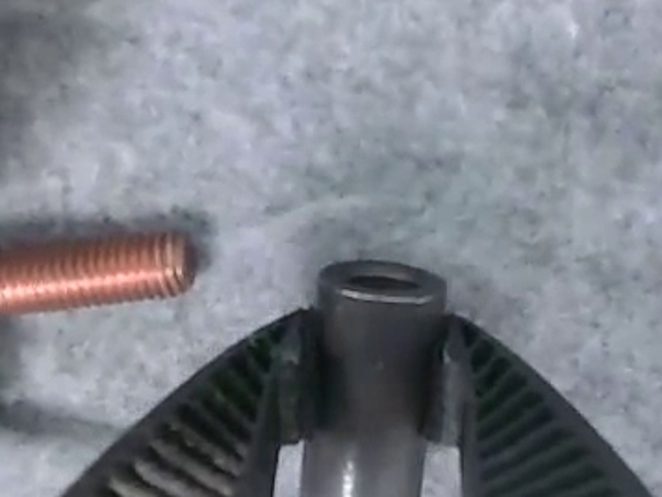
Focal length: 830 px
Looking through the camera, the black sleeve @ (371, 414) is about 4.6 inches away.
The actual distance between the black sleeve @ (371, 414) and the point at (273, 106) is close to 1.8 inches.
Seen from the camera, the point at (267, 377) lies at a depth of 4.4 inches.
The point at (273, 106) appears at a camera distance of 4.8 inches.
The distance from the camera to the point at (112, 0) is 4.8 inches.
